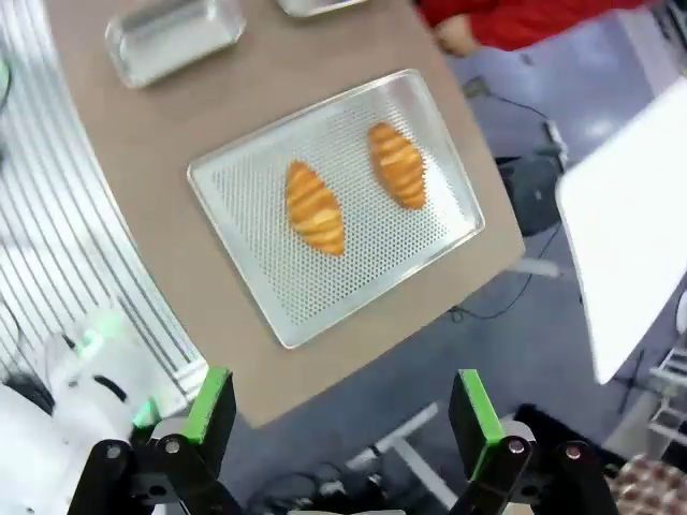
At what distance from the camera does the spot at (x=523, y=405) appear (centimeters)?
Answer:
194.0
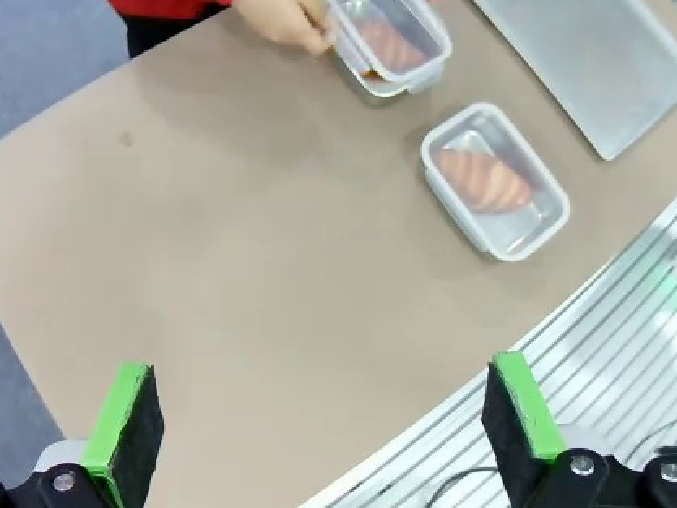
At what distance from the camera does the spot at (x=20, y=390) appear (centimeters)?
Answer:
141.2
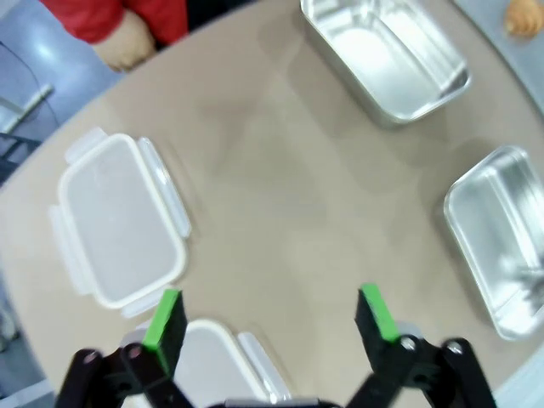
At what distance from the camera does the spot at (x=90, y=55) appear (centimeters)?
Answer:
138.0
